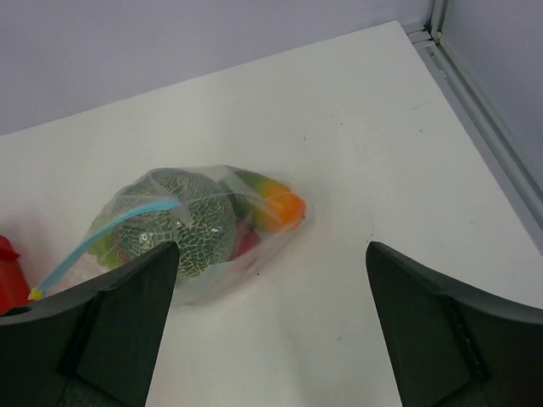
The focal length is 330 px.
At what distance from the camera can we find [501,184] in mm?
429

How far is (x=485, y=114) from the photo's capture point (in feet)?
1.63

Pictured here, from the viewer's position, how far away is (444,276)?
104mm

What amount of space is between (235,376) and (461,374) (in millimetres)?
343

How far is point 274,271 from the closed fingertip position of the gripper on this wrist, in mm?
279

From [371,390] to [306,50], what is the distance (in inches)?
21.79

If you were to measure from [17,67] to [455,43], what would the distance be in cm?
76.8

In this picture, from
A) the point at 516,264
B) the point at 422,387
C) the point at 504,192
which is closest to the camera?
the point at 422,387

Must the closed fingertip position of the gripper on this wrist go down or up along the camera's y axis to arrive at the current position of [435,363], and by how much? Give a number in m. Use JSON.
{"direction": "down", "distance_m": 0.022}

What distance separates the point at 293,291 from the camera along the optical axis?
0.40m

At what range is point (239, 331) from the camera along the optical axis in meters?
0.39

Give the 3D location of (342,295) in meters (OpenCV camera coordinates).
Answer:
(0.079, 0.104, 0.390)

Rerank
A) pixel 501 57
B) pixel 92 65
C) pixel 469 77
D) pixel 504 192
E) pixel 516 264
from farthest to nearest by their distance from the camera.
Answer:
1. pixel 92 65
2. pixel 469 77
3. pixel 501 57
4. pixel 504 192
5. pixel 516 264

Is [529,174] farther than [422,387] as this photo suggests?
Yes

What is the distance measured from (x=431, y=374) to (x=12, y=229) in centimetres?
66.5

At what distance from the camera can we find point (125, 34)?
551 mm

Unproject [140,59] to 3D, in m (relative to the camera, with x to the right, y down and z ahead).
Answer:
(-0.242, -0.266, 0.593)

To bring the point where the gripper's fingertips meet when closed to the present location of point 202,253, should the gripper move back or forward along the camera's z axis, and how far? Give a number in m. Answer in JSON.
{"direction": "forward", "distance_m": 0.129}

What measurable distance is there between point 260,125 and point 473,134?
0.32 meters

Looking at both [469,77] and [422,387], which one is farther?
[469,77]

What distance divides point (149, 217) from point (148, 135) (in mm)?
374

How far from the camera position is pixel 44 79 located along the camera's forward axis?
594mm

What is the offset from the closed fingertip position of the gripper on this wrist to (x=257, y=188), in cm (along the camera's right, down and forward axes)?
(-1.5, -3.7, 17.4)

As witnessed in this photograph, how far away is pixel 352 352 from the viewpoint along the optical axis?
0.36 meters

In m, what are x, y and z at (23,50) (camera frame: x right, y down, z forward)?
(-0.419, -0.261, 0.547)

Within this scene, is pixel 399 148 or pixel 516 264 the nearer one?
pixel 516 264

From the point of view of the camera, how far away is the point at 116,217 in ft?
0.89
